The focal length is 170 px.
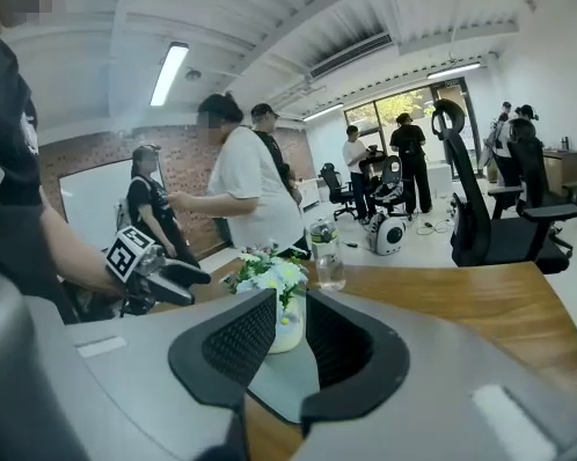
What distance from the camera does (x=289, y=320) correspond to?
290 millimetres

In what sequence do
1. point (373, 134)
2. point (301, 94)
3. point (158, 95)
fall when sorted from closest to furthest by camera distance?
point (158, 95), point (301, 94), point (373, 134)

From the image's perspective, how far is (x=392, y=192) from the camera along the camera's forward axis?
2036mm

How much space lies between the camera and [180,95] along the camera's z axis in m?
2.225

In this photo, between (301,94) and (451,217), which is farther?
(301,94)

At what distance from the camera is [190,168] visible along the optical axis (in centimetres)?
278.1

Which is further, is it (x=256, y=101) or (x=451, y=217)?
(x=256, y=101)

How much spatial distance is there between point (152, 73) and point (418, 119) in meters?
5.710

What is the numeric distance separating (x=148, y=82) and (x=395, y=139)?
380.9 cm

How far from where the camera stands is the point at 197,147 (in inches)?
111.66

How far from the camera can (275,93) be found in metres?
3.076

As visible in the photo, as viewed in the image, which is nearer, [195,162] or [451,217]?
[451,217]

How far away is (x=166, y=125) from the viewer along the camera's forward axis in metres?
2.348

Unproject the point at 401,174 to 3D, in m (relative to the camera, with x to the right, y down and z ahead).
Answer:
(1.603, -0.753, 2.123)

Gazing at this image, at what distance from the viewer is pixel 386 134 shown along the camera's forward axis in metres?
4.061

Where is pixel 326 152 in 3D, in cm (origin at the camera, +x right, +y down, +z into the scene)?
(118.3, -241.6, 501.3)

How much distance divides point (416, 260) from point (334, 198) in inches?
78.28

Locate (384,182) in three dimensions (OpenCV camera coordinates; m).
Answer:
(1.430, -0.685, 2.339)

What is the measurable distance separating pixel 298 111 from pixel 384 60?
3.018 meters

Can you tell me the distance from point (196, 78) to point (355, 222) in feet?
10.323

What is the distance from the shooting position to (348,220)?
3.048 m

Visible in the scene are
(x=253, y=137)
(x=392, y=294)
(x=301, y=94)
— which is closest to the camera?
(x=392, y=294)

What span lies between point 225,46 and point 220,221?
2.740m
